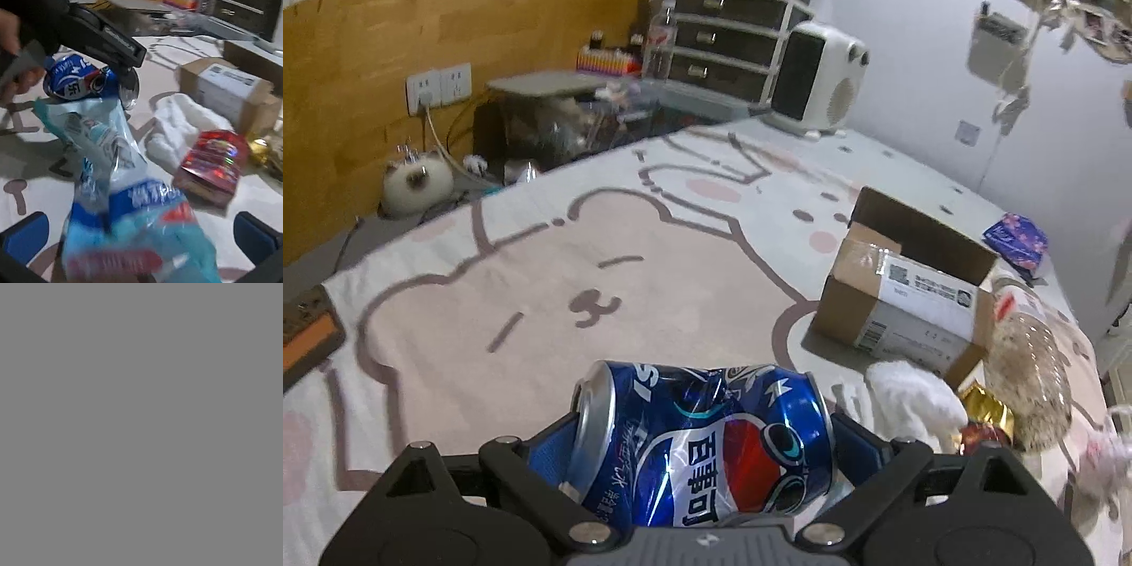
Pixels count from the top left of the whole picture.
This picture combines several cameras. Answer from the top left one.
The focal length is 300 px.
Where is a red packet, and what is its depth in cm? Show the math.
Pixel: (211, 167)
Endpoints: (187, 153), (239, 177)
Apparent span = √((239 - 187)² + (177 - 153)²) = 57 px
True span ≈ 5.4 cm
Distance = focal length · true span / apparent span = 300 · 5.4 / 57 = 28.4 cm
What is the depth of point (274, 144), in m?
0.304
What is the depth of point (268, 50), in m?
0.821
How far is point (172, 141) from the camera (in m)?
0.298
